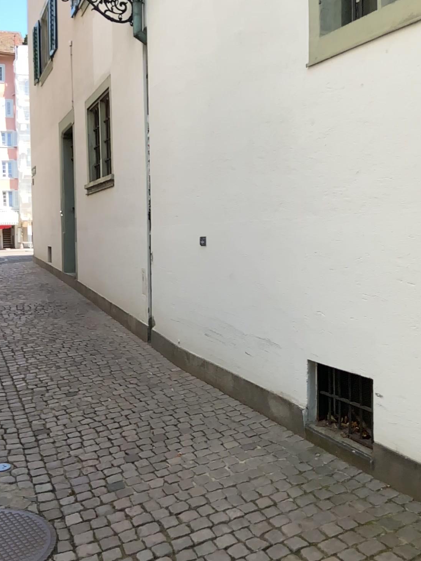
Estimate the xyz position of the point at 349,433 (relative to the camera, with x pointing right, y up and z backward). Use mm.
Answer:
(832, -911, -3685)

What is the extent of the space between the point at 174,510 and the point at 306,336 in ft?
4.45

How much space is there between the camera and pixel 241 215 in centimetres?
463

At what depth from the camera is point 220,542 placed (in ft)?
9.41

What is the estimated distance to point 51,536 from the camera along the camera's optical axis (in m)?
3.04

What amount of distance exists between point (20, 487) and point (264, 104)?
290 cm

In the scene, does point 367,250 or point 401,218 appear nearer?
point 401,218

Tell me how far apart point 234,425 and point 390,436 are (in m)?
1.24

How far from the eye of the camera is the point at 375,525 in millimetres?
2884

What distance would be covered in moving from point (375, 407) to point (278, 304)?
1101 mm

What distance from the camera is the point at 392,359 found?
3198 millimetres

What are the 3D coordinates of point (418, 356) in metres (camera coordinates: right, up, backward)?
(1.03, -0.37, -3.03)

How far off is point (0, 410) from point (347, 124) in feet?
10.7

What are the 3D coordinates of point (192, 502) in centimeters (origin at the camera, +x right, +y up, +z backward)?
(-9, -115, -325)

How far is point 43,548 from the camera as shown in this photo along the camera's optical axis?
2944mm

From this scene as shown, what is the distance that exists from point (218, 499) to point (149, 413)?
54.5 inches

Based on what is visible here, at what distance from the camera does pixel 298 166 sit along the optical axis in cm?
389

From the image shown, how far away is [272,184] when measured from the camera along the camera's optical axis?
418 centimetres

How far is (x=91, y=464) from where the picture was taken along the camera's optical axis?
3.78 metres

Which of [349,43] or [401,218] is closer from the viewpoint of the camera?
[401,218]
